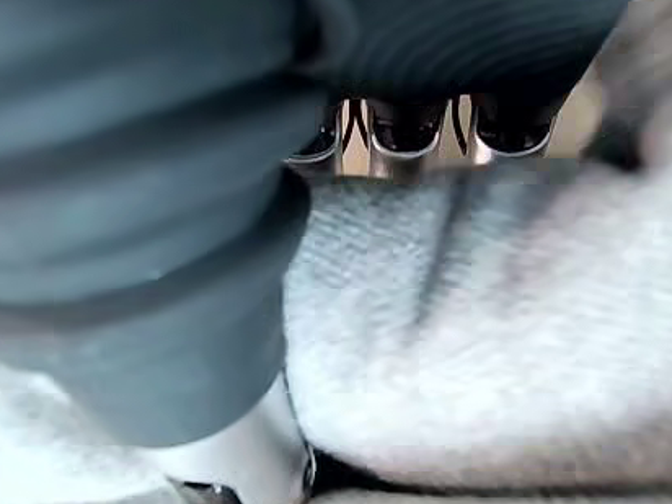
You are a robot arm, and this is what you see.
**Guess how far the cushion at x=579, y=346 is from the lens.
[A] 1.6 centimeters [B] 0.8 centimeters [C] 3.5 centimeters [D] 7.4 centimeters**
D

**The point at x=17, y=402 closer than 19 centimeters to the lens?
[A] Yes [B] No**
A

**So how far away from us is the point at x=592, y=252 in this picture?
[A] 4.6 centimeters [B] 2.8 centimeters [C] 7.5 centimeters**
C

